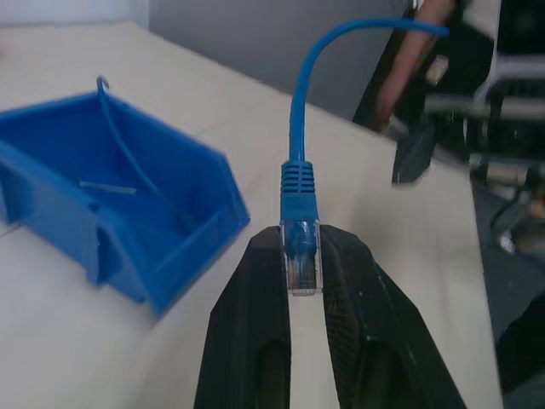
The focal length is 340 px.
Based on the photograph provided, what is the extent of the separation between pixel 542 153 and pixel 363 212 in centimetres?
25.4

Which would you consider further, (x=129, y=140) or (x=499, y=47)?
(x=129, y=140)

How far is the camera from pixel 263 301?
0.217ft

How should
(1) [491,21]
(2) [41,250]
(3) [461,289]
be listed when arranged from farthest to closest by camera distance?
1. (3) [461,289]
2. (2) [41,250]
3. (1) [491,21]

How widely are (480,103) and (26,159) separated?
0.256m

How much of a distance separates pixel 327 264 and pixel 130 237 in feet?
0.467

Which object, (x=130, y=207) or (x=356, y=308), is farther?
(x=130, y=207)

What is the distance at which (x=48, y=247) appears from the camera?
249mm

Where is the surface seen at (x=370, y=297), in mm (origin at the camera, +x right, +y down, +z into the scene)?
(19, 18, 65)

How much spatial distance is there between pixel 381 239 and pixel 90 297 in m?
0.289

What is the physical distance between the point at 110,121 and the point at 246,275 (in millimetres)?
260

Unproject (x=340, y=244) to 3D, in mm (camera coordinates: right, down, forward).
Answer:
(17, 9, 83)

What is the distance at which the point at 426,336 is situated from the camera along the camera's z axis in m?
0.062

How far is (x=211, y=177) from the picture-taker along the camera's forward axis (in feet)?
0.874

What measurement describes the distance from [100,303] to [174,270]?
0.060 m

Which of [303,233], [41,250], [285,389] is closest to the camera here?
[285,389]

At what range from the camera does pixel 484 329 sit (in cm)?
32.0

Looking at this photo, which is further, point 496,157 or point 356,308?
point 496,157

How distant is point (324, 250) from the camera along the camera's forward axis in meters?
0.088

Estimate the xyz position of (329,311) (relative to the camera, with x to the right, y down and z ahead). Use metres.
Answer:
(0.013, 0.025, 0.078)

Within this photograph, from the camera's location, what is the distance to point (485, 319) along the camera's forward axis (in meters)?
0.331

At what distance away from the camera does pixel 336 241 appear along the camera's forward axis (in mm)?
84

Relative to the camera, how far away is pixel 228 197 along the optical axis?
268 millimetres
